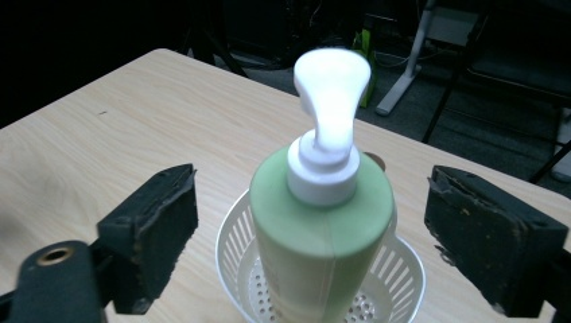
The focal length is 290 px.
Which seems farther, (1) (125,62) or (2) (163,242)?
(1) (125,62)

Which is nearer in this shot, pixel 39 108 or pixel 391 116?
pixel 39 108

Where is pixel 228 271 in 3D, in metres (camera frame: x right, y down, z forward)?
(-0.048, 0.093, 0.246)

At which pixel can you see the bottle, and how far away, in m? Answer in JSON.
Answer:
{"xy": [323, 236], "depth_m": 0.118}

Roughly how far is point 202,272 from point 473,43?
1.111 metres

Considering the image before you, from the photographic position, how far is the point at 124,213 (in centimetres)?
6.5

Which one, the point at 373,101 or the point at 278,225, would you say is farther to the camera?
the point at 373,101

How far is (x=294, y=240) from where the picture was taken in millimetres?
119

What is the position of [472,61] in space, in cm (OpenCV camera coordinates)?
(65.2, -34.9, 101.3)

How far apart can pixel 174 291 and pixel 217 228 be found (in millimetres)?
82

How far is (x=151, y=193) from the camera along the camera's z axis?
0.075 meters

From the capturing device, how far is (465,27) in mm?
1346

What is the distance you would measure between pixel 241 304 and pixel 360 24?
5.541 feet

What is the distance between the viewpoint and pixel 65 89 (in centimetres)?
122.6

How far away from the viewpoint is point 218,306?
0.298 metres

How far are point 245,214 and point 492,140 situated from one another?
1.483m

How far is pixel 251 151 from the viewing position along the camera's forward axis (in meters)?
0.444

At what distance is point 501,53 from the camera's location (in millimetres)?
999
